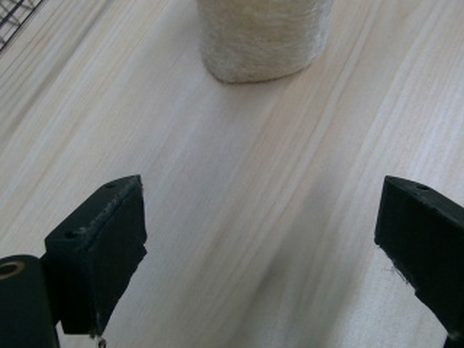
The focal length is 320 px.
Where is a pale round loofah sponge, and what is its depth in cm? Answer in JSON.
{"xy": [264, 35], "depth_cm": 12.8}
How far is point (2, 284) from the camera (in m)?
0.058
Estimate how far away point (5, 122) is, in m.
0.165
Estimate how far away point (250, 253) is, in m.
0.140
